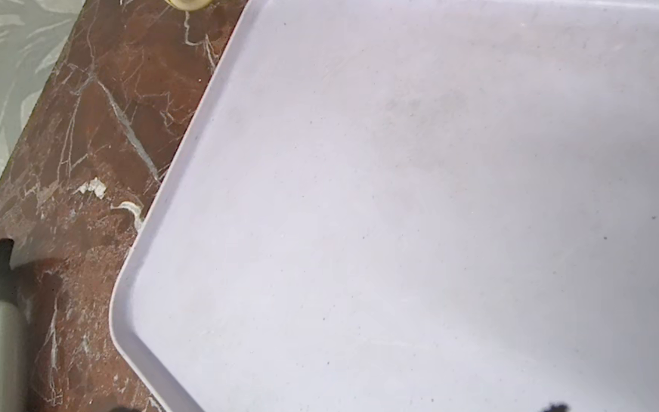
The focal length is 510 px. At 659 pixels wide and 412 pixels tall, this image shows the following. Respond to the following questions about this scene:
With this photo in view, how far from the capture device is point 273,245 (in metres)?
0.304

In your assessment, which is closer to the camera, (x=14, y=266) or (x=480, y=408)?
(x=480, y=408)

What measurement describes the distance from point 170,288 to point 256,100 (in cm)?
13.1

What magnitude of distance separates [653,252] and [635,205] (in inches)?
0.68

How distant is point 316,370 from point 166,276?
0.140 metres

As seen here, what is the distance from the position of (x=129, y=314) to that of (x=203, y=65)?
0.186 metres

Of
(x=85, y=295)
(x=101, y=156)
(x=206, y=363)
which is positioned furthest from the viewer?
(x=101, y=156)

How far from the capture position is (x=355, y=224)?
0.273 metres

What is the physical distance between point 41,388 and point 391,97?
0.341m

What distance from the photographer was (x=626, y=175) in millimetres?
202

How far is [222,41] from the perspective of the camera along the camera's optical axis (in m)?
0.404

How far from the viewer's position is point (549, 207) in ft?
0.711

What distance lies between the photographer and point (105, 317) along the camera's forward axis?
0.388 metres

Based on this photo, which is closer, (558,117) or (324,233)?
(558,117)

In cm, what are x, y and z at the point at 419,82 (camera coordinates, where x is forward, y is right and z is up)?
(27.2, 4.9, 6.4)

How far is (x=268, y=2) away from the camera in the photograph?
0.371 m

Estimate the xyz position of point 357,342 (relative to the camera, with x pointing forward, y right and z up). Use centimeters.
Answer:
(25.4, 1.3, -6.0)

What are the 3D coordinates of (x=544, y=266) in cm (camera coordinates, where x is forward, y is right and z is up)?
(21.2, 8.7, -2.2)

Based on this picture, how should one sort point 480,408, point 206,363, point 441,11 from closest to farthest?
point 480,408 → point 441,11 → point 206,363

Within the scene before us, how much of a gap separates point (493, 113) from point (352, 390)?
139 mm

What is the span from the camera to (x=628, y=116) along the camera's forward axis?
20.6cm

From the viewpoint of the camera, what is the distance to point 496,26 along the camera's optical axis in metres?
0.253
